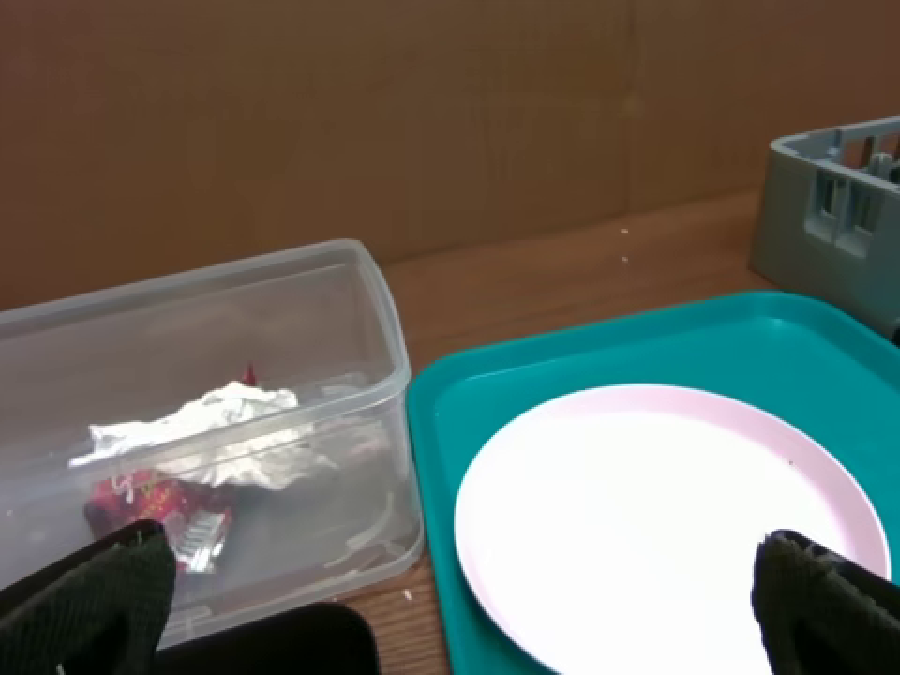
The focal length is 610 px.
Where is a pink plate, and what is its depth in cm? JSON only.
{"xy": [634, 484], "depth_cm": 31.0}
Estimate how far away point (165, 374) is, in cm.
38.9
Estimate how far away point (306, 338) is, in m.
0.404
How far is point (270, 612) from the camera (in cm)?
27.5
